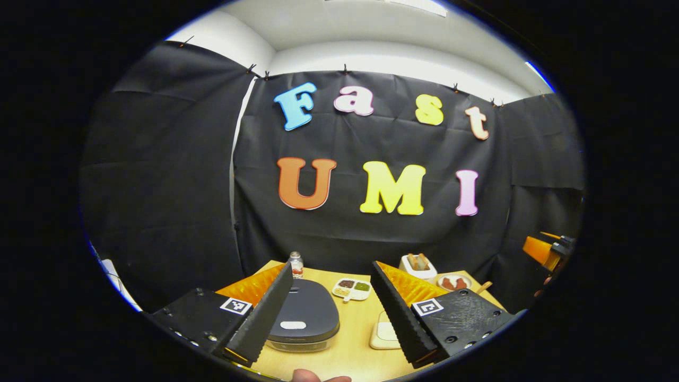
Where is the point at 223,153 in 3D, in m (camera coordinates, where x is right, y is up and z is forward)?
(-0.636, 0.245, 0.748)

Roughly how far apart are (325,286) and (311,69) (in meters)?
1.45

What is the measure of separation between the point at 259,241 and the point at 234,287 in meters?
0.91

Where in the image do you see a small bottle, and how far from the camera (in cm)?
[296, 264], 56.2 cm

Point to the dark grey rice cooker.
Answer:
(305, 315)

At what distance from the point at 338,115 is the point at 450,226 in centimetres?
92.8

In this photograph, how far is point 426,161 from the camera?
80.8 cm

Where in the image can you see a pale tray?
[384, 331]

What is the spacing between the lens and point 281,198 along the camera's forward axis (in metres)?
0.85

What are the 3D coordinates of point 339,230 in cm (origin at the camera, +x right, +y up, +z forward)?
(0.1, -21.3, 82.9)

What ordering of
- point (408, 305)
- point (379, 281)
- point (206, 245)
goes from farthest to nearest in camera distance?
point (206, 245) → point (379, 281) → point (408, 305)

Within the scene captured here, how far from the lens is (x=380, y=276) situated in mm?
119

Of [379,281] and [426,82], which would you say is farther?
[426,82]

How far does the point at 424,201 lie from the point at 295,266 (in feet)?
2.31

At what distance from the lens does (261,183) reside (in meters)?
0.85

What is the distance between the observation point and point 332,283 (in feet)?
2.10

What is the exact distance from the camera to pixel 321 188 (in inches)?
33.28

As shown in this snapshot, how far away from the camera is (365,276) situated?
713 mm

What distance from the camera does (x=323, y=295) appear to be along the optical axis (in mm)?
346
